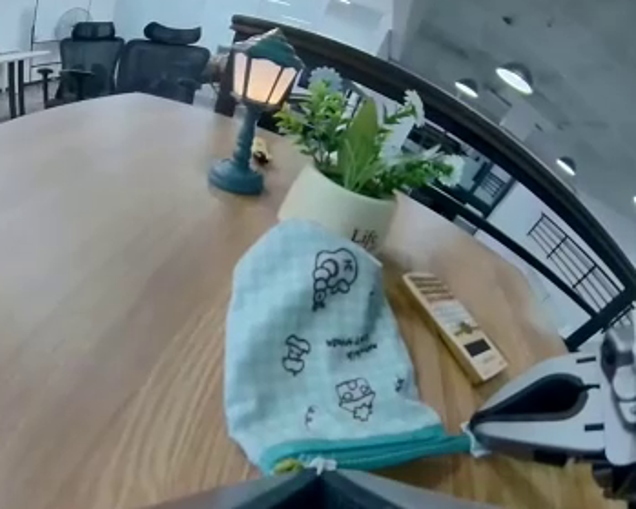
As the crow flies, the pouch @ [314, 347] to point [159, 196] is 9.5 inches.
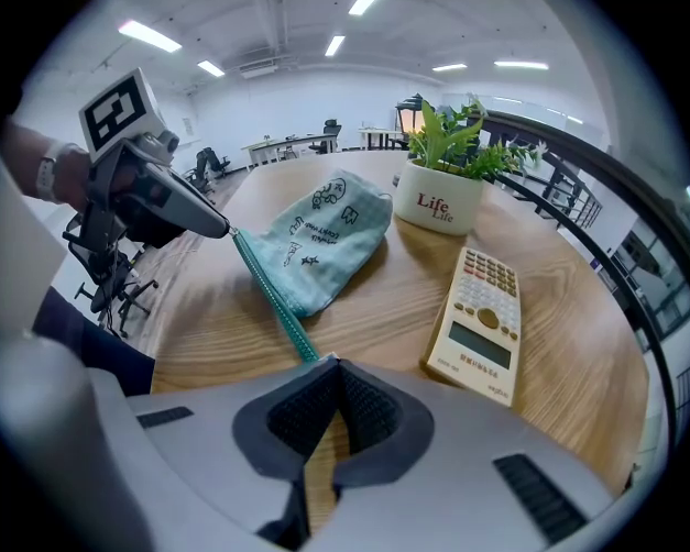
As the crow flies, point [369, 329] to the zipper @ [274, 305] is 3.0 inches.
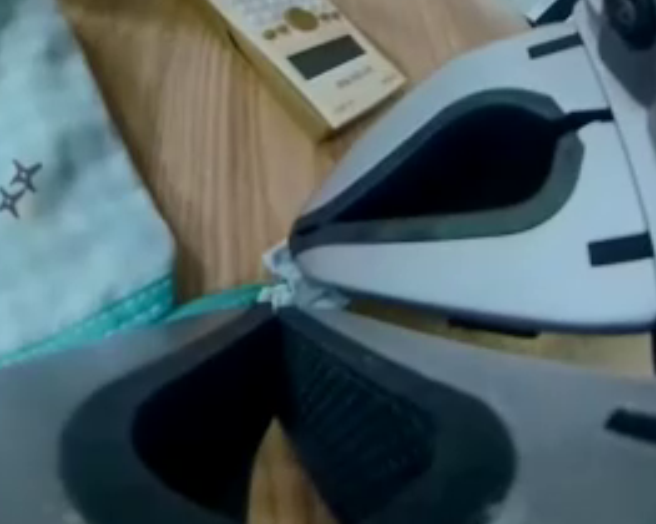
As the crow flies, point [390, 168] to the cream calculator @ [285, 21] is 4.1 inches.
